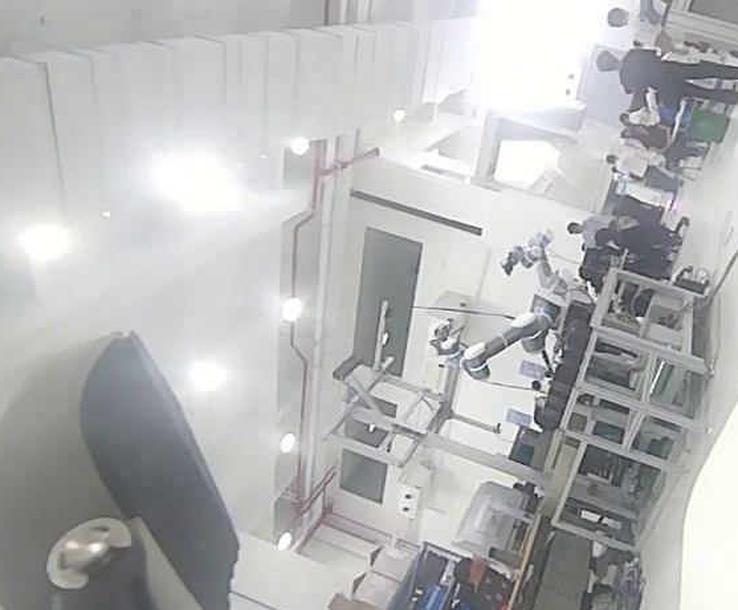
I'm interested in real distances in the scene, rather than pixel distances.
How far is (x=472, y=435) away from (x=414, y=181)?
8.467ft

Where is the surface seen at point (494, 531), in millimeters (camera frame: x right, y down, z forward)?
(908, 1659, 4477)

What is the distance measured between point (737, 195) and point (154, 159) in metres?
4.204

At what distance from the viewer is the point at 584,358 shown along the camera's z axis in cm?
359.8

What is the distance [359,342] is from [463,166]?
6.737 ft

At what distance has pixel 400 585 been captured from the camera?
5.470 meters

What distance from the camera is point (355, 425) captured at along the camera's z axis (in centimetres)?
633.1

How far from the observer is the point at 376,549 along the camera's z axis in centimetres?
635.5

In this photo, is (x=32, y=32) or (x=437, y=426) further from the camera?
(x=437, y=426)

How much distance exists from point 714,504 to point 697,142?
5.620 meters

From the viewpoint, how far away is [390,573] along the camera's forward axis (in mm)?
5813

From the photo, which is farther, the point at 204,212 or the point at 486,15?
the point at 486,15

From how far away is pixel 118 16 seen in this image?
412.3cm

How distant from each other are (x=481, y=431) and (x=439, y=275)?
163.6 cm

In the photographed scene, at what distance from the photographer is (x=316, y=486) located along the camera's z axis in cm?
687.5

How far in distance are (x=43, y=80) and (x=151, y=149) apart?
2.430 feet

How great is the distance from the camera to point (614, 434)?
12.852 ft

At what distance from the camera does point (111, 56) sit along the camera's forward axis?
3.915m

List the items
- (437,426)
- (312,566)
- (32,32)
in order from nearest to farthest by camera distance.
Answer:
1. (32,32)
2. (437,426)
3. (312,566)

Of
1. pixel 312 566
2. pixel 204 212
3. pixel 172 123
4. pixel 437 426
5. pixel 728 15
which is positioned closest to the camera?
pixel 728 15

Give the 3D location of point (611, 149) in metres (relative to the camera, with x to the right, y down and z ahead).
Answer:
(2.116, -1.385, 5.409)

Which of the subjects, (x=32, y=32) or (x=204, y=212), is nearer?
(x=32, y=32)

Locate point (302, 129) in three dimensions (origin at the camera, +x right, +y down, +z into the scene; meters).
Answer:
(-0.501, -1.368, 5.246)
